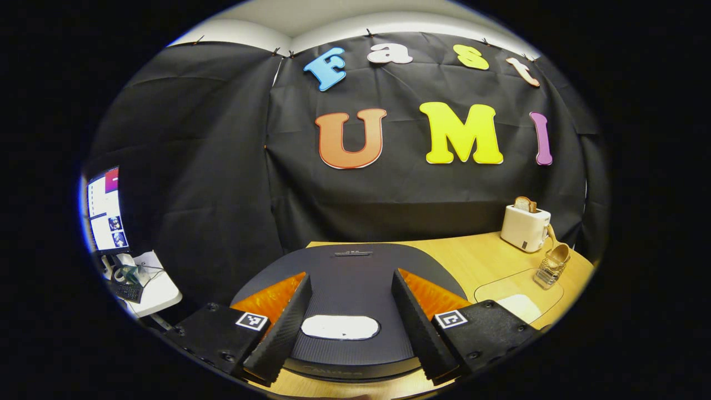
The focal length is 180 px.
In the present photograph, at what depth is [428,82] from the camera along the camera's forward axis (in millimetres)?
519

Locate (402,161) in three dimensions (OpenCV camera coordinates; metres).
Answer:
(0.179, -0.170, 0.623)

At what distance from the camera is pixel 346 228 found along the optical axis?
719 mm

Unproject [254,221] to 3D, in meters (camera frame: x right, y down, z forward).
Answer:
(-0.456, 0.105, 0.712)

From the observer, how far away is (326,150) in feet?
2.229

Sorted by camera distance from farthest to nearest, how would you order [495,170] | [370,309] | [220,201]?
1. [220,201]
2. [495,170]
3. [370,309]

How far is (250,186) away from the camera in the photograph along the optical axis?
27.26 inches

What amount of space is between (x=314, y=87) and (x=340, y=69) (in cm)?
16.8

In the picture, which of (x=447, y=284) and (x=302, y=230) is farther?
(x=302, y=230)

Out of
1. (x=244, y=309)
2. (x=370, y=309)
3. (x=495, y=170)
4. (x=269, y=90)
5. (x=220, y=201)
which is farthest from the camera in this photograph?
(x=269, y=90)

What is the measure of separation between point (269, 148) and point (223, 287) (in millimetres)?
787

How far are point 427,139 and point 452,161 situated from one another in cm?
12.9

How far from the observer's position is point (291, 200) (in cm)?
76.7

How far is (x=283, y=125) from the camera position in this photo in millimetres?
705

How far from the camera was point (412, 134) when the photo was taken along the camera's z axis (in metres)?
0.597

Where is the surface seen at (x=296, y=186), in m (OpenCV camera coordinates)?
(-0.252, -0.076, 0.735)

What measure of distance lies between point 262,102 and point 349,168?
0.624 m

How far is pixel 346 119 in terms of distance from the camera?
650mm

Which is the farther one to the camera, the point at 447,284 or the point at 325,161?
the point at 325,161

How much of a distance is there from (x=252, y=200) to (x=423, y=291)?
2.598 feet

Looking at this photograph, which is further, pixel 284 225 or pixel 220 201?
pixel 284 225

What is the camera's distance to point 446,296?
0.291ft

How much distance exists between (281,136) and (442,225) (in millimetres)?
822
